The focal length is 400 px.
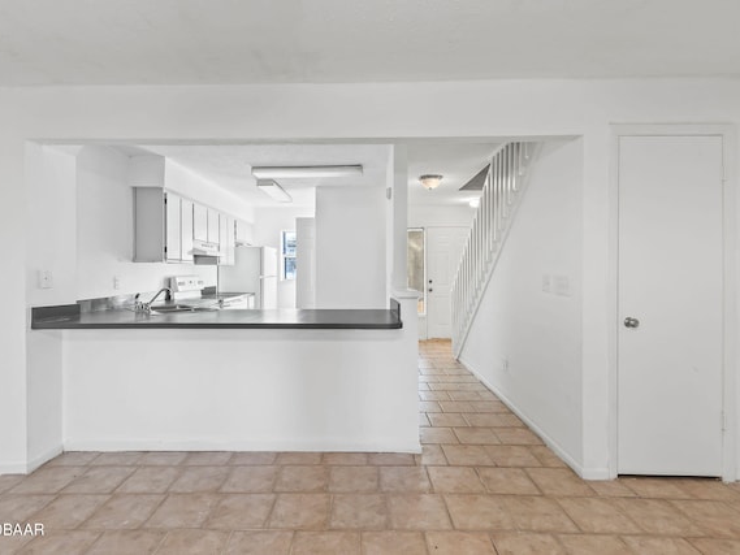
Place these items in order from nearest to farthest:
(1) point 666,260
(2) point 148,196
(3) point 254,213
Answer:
(1) point 666,260 → (2) point 148,196 → (3) point 254,213

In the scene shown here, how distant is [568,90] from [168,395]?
3.43 metres

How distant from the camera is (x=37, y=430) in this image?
263 cm

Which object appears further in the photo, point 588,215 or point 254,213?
point 254,213

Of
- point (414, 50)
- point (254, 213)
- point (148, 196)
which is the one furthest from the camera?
point (254, 213)

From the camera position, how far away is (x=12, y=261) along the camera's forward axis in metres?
2.52

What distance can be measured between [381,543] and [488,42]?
2.57m

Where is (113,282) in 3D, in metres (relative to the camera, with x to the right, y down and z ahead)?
(-2.41, 0.05, 3.69)

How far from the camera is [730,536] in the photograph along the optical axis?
6.83 feet

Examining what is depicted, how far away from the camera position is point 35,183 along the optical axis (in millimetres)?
2607

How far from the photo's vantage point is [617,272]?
2.61 meters

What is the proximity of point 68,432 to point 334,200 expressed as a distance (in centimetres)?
375

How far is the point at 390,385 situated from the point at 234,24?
241 centimetres

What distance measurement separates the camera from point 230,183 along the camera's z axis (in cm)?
528

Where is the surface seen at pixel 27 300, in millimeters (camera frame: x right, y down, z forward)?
(-2240, 153, 2552)

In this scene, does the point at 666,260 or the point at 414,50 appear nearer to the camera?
the point at 414,50

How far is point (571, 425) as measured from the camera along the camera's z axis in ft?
9.05

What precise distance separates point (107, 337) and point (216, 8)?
7.69ft

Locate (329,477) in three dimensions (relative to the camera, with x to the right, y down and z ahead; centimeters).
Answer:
(-26, 128, 256)

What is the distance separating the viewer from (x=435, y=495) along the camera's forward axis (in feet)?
7.80

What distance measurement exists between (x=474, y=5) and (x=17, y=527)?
3396mm

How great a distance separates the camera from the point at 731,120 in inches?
101
